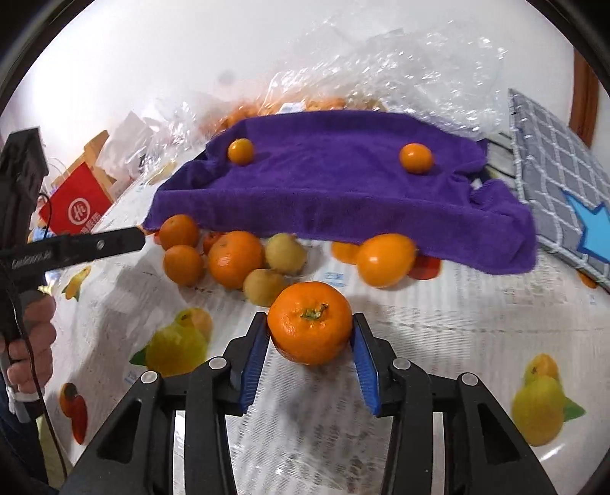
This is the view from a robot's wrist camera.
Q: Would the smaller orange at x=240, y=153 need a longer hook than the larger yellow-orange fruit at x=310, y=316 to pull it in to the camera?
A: Yes.
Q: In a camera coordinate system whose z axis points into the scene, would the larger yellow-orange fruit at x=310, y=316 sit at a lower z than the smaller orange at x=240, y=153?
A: Yes.
